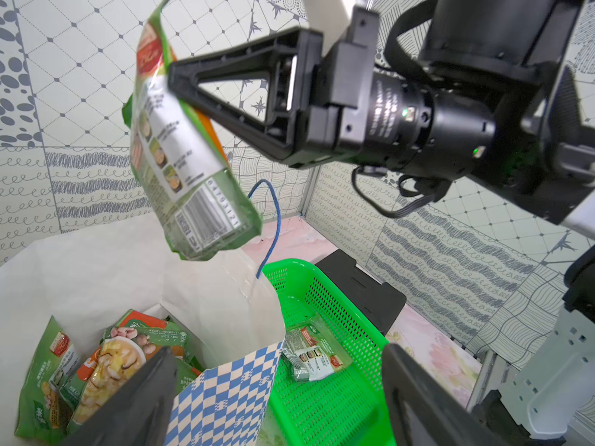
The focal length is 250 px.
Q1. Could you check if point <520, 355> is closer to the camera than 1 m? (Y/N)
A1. Y

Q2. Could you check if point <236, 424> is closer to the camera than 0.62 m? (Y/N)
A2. Y

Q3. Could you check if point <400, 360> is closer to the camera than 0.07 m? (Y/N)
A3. N

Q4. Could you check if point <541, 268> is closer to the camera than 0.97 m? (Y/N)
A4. Y

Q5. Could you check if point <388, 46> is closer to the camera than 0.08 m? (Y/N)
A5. N

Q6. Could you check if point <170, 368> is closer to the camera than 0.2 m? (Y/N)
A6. Y

